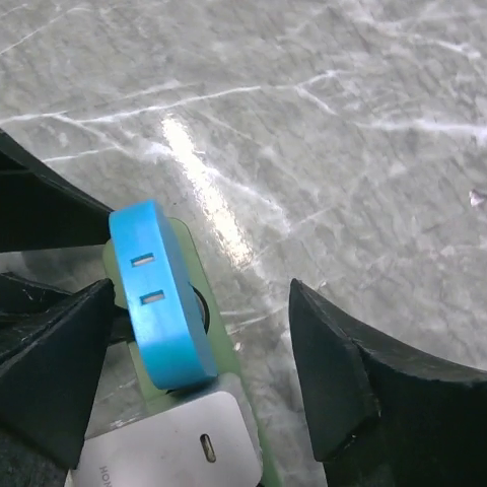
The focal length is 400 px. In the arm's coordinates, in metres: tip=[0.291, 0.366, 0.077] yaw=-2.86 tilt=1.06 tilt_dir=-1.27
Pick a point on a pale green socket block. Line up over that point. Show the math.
Pale green socket block: at (225, 355)
Where the gripper would land: (197, 290)
Gap right in the image: about 0.010 m
Gap up in the image: about -0.028 m
Image right, in the arm's axes = (cos(yaw), sin(yaw)) = (cos(-2.86), sin(-2.86)) = (-0.961, -0.278)
Image up, in the arm's axes = (-sin(yaw), cos(yaw)) = (0.278, -0.961)
Move = gap right * image right + gap up * image up = 0.010 * (-0.961, -0.278) + (-0.028) * (0.278, -0.961) = (-0.017, 0.024) m
New position = tip + move = (0.291, 0.366) + (-0.017, 0.024) = (0.274, 0.390) m
Distance to move = sqrt((-0.017)^2 + 0.024^2) = 0.029 m
Lined up before moving (within 0.02 m)? 0.029 >= 0.02, so no
